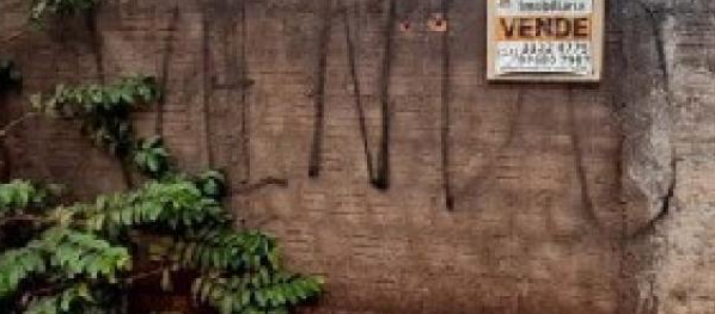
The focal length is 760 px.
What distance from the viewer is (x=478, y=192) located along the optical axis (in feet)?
11.1

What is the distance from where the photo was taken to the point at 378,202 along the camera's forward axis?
140 inches

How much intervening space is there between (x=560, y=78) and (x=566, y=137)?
26 cm

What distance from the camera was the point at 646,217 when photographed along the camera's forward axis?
309 centimetres

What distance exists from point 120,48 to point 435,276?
1.90 metres

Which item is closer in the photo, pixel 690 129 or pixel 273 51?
pixel 690 129

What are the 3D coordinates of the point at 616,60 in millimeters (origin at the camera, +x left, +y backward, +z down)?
(-1090, -3073, -408)

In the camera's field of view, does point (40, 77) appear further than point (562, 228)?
Yes

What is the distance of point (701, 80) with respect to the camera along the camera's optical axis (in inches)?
116

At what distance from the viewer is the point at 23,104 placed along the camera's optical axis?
13.9ft

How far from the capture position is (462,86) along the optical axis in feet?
11.0

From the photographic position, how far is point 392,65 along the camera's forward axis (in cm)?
346

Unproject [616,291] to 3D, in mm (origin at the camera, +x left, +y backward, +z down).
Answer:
(-1134, -3188, 591)

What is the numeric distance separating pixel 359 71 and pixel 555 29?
915 millimetres

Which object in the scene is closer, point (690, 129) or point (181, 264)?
point (690, 129)

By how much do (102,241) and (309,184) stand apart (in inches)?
36.4

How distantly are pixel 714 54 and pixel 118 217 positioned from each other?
258cm

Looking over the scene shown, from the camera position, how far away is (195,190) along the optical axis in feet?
11.6

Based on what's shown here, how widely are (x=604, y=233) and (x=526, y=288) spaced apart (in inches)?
17.2

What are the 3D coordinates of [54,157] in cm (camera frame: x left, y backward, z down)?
(152, -422, 0)

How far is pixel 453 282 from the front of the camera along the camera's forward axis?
3.47 meters
